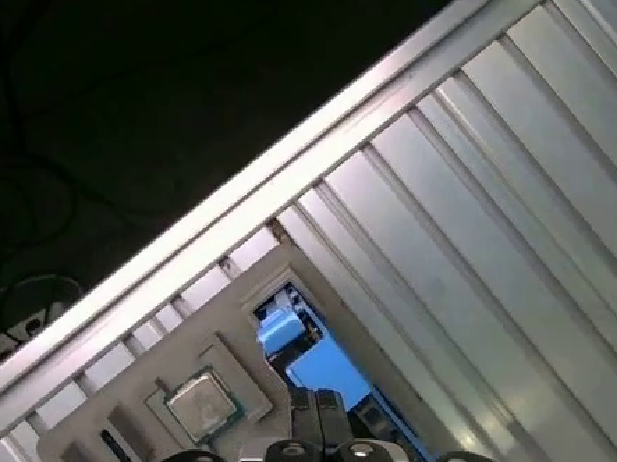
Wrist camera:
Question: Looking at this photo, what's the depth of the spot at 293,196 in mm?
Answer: 360 mm

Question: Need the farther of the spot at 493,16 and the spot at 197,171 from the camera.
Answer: The spot at 197,171

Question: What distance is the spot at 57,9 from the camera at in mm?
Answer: 1135 mm

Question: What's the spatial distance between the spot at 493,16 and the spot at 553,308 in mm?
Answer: 199 mm

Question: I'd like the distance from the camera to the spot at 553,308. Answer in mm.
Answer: 372 mm

